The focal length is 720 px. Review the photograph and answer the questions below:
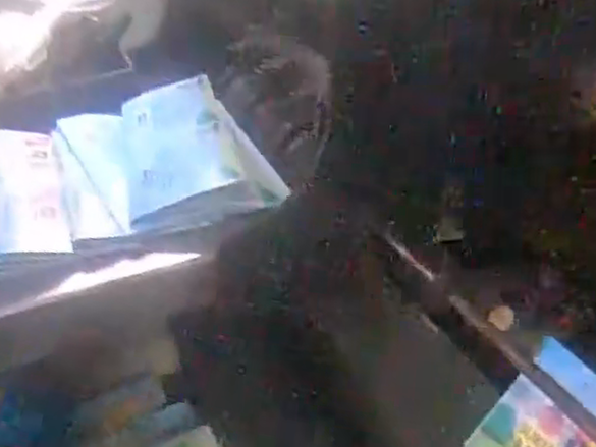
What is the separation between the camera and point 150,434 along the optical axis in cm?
104.1

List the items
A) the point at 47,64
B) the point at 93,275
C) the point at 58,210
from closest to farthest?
1. the point at 93,275
2. the point at 58,210
3. the point at 47,64

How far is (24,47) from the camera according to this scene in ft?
2.949

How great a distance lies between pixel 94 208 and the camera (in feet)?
2.163

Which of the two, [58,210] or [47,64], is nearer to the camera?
[58,210]

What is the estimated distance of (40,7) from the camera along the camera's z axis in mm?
928

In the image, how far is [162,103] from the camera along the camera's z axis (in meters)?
0.809

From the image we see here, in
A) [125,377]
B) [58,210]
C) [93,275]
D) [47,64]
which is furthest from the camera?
[125,377]

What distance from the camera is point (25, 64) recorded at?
902 millimetres

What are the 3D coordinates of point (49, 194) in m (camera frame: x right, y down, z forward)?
(-0.236, -0.027, 0.670)

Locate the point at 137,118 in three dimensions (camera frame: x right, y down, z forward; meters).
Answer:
(-0.180, -0.115, 0.799)

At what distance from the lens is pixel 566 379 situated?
499 millimetres

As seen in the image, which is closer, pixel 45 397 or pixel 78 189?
pixel 78 189

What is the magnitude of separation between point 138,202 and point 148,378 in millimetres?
505

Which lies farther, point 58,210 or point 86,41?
point 86,41

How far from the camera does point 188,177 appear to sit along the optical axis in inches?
25.73

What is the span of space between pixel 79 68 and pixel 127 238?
1.395ft

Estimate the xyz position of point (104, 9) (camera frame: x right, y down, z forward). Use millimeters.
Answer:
(-257, -280, 963)

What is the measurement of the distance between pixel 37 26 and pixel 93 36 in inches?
2.86

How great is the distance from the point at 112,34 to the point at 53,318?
0.394 m

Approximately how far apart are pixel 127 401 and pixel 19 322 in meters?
0.220

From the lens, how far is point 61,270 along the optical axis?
0.594 metres

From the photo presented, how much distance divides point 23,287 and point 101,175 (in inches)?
6.44
